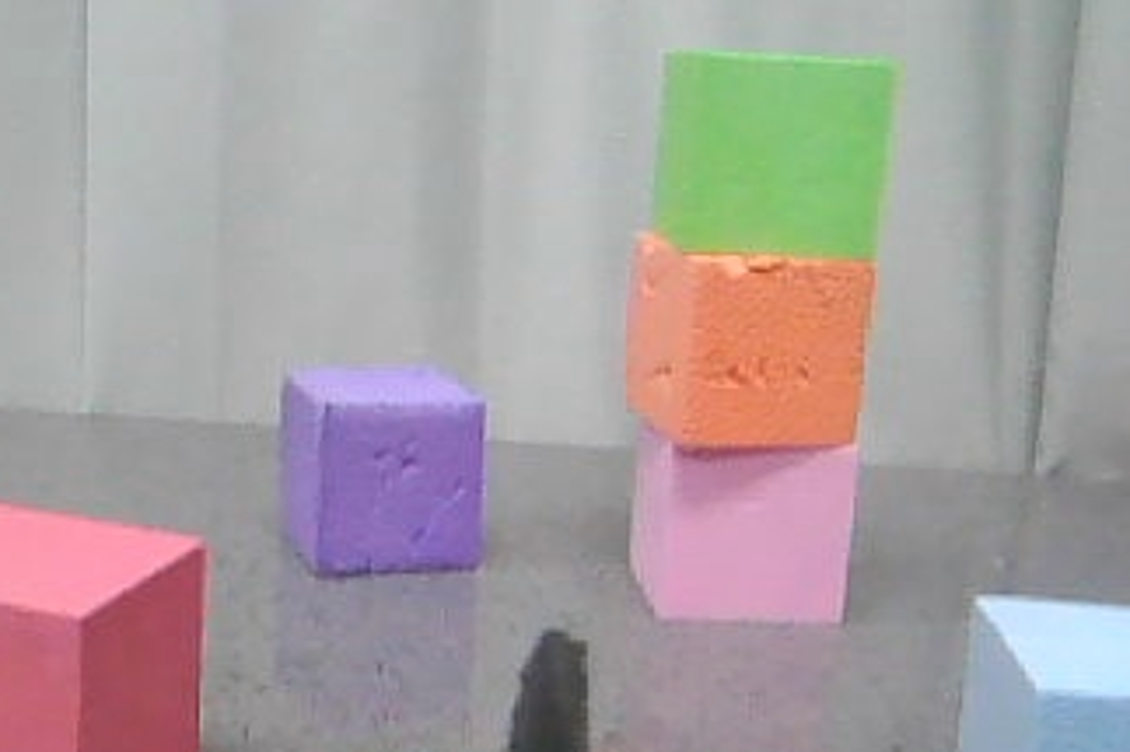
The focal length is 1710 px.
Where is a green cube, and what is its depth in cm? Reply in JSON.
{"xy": [774, 141], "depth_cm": 52.3}
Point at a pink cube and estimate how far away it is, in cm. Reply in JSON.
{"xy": [19, 648], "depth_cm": 35.9}
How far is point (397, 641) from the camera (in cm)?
52.6
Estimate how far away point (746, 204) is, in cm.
52.7
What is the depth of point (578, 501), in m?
0.702
